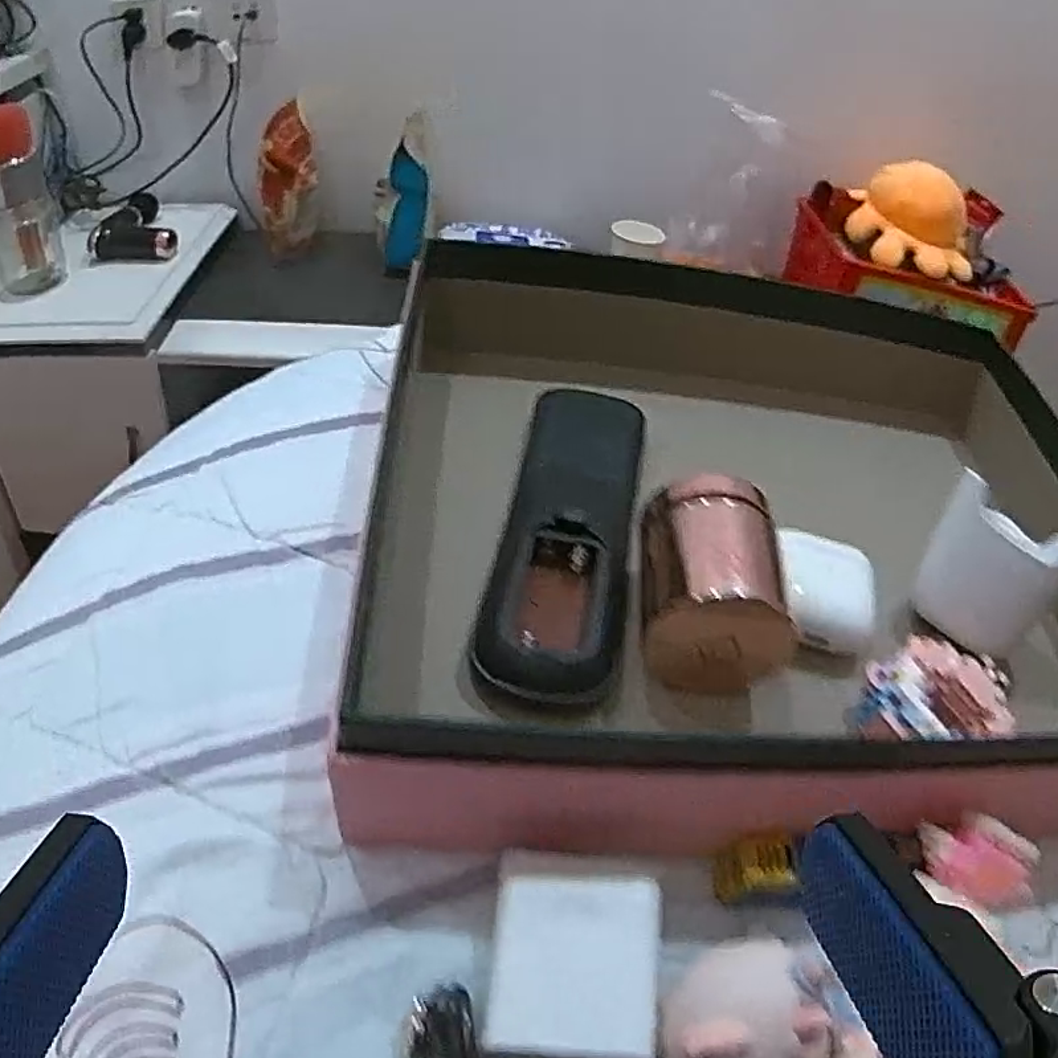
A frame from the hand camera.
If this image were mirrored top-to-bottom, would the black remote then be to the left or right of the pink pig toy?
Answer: left
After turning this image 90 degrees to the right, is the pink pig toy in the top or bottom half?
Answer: bottom
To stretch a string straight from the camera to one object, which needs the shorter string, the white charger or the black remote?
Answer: the white charger
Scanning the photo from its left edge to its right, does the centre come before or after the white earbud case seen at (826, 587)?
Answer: before
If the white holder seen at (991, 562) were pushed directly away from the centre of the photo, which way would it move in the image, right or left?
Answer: right
